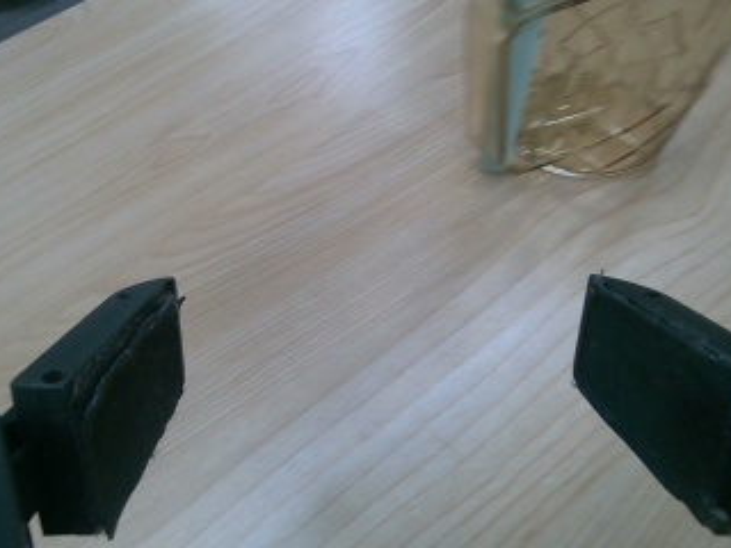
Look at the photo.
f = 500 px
(1) what's the real distance the cup located at [599, 94] to the point at [432, 412]
No need to be exact.
Solution: 0.13 meters.
(2) What is the distance between the point at [243, 37] and the point at [350, 92], measured point to point? No need to be exact.
Solution: 0.09 meters.
(3) Compute the depth of the cup located at [599, 94] in camera coordinates. No need to be exact.
Solution: 0.19 meters.
(4) Let me know how far beyond the point at [615, 33] the point at [7, 204] sits along the viewing direction. No need to be exact.
Solution: 0.08 meters.
